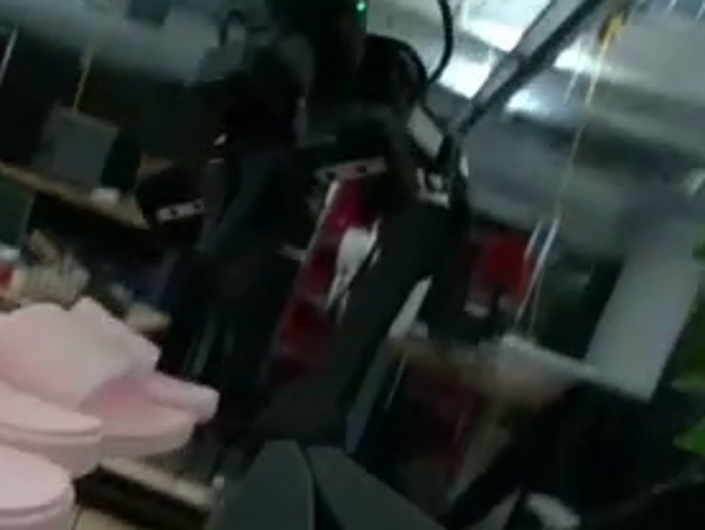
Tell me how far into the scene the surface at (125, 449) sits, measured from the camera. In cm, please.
The camera is 45.4 cm from the surface at (125, 449).
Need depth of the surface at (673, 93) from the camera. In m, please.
I'd say 3.733 m.
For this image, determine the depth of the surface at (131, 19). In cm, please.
405.2 cm, roughly.
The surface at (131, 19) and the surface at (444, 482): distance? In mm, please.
Around 2734 mm.
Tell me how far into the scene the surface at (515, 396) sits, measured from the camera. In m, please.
The surface at (515, 396) sits about 2.303 m away.
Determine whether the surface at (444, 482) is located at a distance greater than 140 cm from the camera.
Yes
